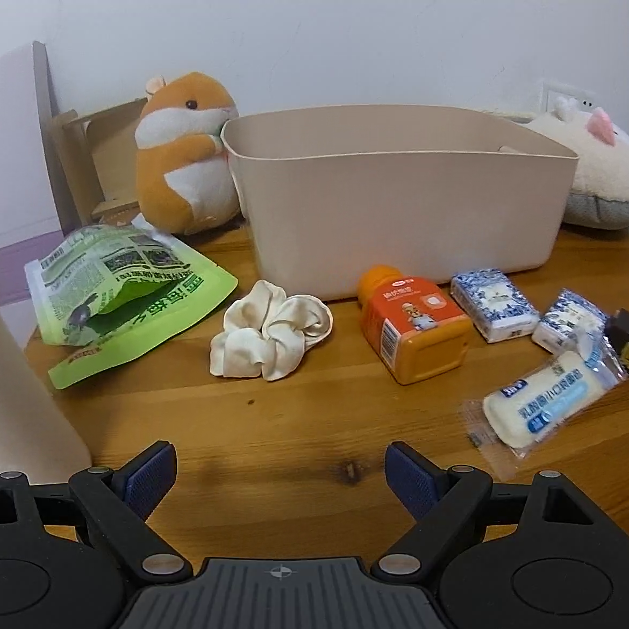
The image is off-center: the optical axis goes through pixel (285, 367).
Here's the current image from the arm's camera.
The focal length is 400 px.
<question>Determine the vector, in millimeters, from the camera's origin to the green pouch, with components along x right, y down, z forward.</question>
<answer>-123, -44, 280</answer>
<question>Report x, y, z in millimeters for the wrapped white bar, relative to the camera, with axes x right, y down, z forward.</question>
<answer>152, 26, 188</answer>
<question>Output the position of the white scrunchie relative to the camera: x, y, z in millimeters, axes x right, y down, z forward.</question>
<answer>-9, -12, 233</answer>
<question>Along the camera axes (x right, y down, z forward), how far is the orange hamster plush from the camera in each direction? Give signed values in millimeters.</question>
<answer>-84, -174, 319</answer>
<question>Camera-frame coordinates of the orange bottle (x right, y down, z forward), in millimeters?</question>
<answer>72, -12, 214</answer>
